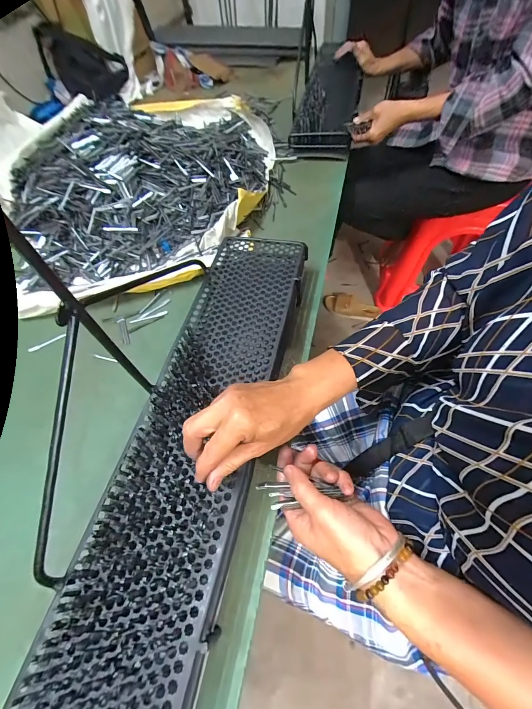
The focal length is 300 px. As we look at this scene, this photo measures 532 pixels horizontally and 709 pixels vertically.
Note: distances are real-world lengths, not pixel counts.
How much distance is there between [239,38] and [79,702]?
1815 millimetres

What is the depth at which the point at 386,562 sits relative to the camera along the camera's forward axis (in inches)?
8.71

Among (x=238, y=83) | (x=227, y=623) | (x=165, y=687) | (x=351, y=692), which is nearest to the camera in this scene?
(x=165, y=687)

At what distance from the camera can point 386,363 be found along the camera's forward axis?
300 mm

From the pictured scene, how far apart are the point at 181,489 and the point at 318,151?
828 mm

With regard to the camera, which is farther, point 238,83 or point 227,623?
point 238,83

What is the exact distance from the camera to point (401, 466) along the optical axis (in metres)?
0.344

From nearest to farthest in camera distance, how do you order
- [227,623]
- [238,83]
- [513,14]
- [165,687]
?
[165,687]
[227,623]
[513,14]
[238,83]

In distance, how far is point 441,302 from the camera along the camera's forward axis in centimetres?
30.7

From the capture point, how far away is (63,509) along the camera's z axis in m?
0.387

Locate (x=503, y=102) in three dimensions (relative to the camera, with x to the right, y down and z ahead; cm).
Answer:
(48.2, -51.0, 60.6)

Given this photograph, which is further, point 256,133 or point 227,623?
point 256,133

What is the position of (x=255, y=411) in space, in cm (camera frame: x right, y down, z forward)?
(-0.9, 4.8, 25.5)

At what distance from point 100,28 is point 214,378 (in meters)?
1.321

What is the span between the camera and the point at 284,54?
3.859ft

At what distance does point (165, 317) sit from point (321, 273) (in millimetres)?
300

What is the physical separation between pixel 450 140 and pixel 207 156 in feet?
1.804

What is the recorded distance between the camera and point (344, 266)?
1421 mm

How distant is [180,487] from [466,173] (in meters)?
0.930

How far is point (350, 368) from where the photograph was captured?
290 millimetres

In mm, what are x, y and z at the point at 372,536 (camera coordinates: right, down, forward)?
(84, 143, 235)

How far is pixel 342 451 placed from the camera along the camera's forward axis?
1.482ft

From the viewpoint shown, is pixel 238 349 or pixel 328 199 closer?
pixel 238 349
